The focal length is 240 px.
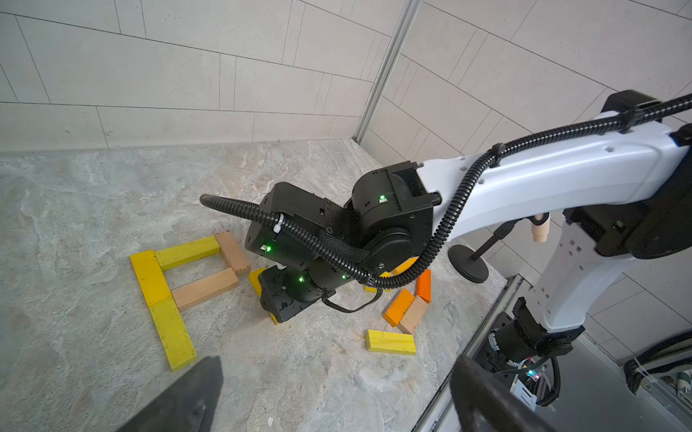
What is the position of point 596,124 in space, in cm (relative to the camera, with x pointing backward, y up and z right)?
(-18.8, 7.5, 20.3)

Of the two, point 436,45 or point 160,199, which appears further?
point 436,45

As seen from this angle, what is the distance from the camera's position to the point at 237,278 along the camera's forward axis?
0.383 meters

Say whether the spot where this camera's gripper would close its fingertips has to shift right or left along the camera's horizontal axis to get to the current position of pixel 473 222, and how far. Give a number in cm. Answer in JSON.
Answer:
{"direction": "right", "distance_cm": 12.1}

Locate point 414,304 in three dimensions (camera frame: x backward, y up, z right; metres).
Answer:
(-0.481, -0.147, 0.156)

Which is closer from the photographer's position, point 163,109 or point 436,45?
point 163,109

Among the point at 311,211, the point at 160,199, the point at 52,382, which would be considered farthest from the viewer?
the point at 160,199

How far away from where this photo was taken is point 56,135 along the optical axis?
0.448 meters

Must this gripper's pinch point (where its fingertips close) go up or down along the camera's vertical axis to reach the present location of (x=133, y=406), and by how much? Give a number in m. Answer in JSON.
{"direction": "down", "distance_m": 0.131}

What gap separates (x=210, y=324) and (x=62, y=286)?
0.601ft

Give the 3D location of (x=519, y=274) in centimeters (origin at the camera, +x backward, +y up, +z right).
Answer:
(-72.1, -13.4, 55.1)

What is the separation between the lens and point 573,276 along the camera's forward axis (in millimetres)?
328

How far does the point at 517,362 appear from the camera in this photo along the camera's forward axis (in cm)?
46.1

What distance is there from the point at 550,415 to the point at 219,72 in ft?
3.067

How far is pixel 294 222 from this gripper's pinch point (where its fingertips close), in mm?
118

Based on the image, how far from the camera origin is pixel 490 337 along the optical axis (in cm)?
48.9

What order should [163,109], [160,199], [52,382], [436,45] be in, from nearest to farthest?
[52,382], [160,199], [163,109], [436,45]

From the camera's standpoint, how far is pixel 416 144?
0.853 metres

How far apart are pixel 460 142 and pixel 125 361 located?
88.2cm

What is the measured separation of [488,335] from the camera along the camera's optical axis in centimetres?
50.1

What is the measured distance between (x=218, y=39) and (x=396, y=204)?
573 millimetres

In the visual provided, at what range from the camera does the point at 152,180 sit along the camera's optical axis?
1.497 ft

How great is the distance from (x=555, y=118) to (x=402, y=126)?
0.418 m

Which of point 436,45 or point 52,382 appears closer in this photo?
point 52,382

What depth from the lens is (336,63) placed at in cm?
73.1

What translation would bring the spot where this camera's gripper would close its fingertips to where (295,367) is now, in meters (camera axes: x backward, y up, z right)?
(-0.243, -0.134, -0.057)

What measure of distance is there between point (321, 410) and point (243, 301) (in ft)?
0.587
